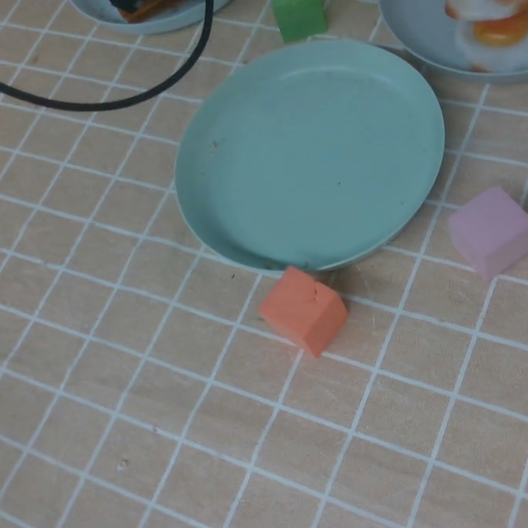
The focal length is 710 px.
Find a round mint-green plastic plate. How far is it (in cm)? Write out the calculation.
Position in the image: (310, 157)
Edges: (177, 155), (442, 155)
Size in pixels = 442 − 177 = 265 px
Physical size ≈ 18.6 cm
Depth = focal length × physical size / size in pixels = 710 × 18.6 / 265 = 49.8 cm
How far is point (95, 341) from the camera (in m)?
0.474
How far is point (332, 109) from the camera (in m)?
0.508
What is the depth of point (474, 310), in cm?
42.2
